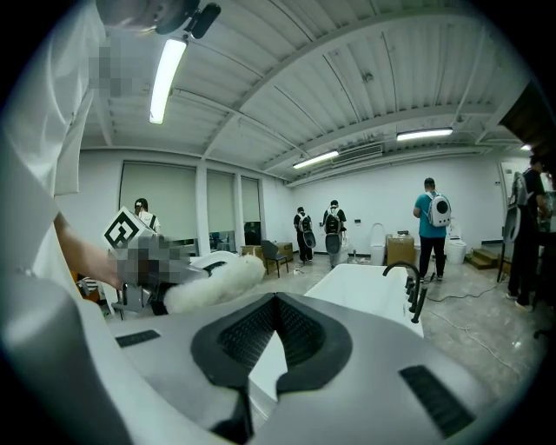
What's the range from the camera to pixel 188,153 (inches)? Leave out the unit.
82.1
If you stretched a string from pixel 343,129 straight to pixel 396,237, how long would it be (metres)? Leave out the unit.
2.370
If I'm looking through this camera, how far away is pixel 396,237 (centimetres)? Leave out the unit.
213.7
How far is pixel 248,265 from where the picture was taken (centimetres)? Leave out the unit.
21.5
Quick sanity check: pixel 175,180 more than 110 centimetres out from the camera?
Yes
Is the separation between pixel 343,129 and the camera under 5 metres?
Yes
